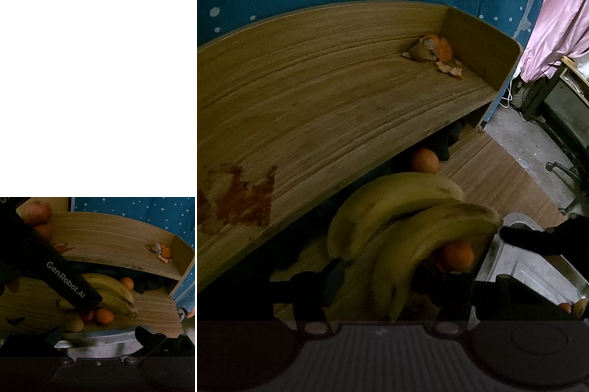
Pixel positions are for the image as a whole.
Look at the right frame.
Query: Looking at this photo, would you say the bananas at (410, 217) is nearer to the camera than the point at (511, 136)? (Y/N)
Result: Y
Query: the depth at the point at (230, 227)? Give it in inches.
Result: 4.1
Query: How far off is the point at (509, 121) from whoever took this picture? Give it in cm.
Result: 159.3
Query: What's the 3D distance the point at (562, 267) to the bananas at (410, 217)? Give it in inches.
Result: 8.1
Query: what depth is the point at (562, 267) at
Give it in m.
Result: 0.205
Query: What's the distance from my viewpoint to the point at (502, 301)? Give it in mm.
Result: 71
